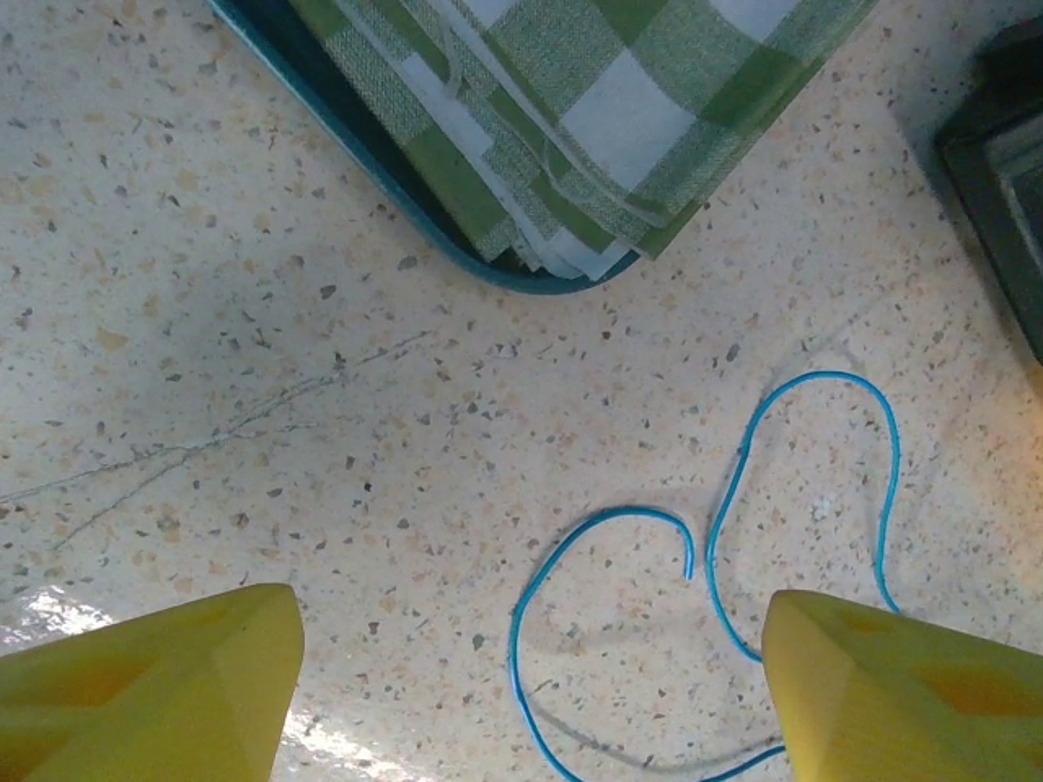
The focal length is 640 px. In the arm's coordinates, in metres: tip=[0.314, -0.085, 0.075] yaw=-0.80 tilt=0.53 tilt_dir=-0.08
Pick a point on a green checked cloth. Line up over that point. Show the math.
Green checked cloth: at (652, 98)
Spot straight below the gripper: (422, 499)
Gap right in the image ~ 0.054 m
Gap up in the image ~ 0.094 m
Image right, in the arm's axes = (cos(yaw), sin(yaw)) = (cos(-0.80), sin(-0.80)) = (0.697, -0.717)
Image up, in the arm's axes = (-sin(yaw), cos(yaw)) = (0.717, 0.697)
Move = gap right * image right + gap up * image up = 0.054 * (0.697, -0.717) + 0.094 * (0.717, 0.697) = (0.105, 0.027) m
Goal = tip + move = (0.314, -0.085) + (0.105, 0.027) = (0.419, -0.058) m
Length of the move = sqrt(0.105**2 + 0.027**2) = 0.108 m
Lined up to begin with (within 0.02 m)? 0.108 >= 0.02, so no
